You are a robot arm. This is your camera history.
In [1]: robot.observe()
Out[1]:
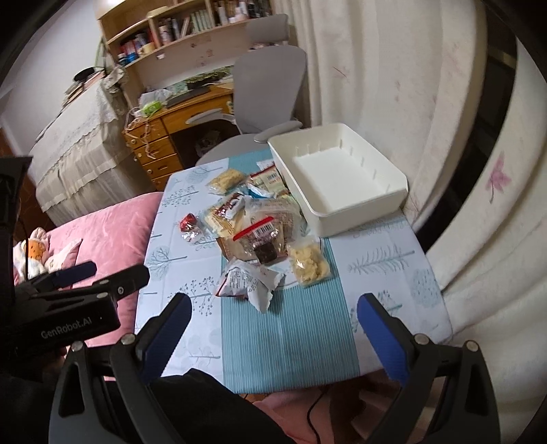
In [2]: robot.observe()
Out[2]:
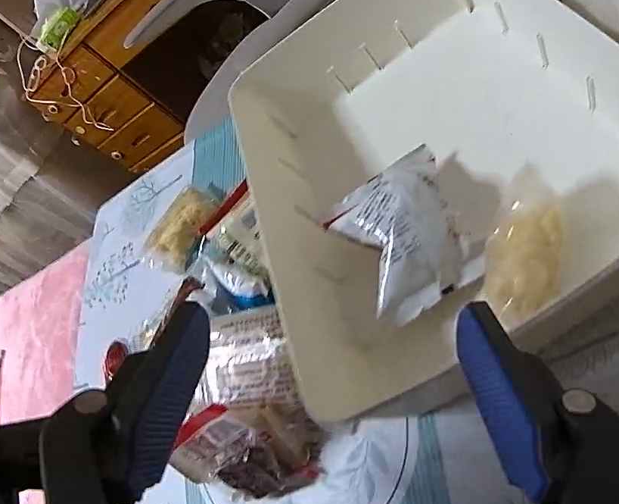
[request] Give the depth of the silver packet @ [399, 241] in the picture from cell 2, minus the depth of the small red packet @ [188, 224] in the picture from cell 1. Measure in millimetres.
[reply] -201
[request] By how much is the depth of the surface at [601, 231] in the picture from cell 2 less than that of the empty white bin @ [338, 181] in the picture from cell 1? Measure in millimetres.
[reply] 277
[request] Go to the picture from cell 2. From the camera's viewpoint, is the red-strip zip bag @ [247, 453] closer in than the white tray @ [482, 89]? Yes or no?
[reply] yes
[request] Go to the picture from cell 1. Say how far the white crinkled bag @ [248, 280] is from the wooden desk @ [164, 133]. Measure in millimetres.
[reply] 1311
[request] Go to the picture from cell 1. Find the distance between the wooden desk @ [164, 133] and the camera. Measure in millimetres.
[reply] 1154
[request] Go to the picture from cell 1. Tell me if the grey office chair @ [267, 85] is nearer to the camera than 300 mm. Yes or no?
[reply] no
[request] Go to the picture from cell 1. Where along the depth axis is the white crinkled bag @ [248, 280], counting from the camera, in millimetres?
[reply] 345
